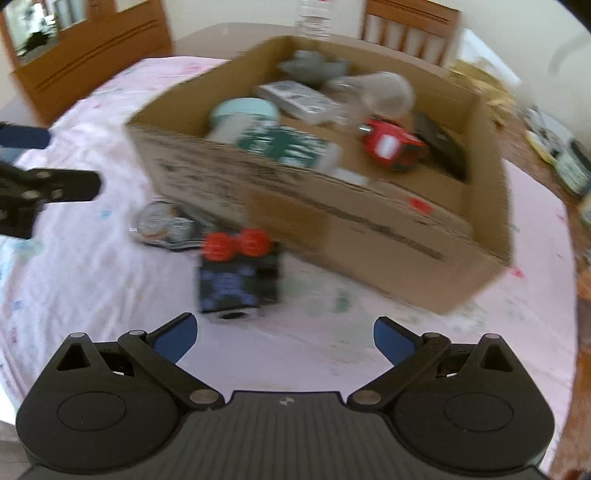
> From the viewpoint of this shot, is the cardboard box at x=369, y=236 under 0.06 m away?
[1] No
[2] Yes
1
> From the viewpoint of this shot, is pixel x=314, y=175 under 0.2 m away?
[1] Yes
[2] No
1
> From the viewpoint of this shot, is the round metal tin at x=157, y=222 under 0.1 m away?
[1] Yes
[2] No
2
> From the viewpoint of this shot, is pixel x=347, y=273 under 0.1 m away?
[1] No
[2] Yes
1
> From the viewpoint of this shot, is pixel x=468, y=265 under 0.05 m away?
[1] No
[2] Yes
1
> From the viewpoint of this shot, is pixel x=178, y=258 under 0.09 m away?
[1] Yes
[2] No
2
